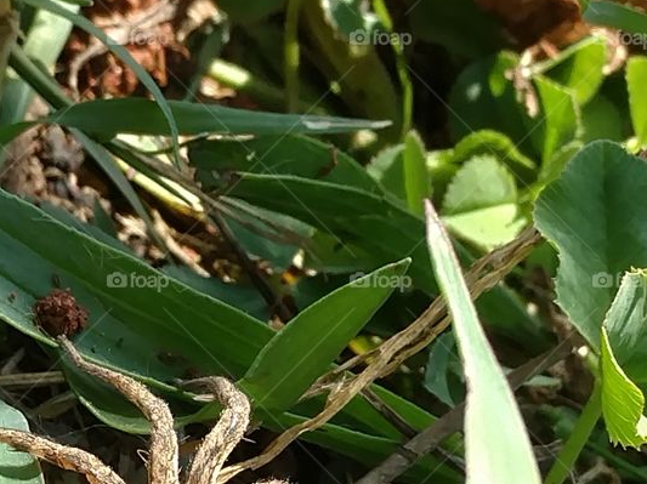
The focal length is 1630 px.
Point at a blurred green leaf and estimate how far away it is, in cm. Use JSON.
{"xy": [318, 337], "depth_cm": 14.6}
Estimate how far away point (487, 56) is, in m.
0.197
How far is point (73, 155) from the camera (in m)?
0.170
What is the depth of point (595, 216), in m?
0.148
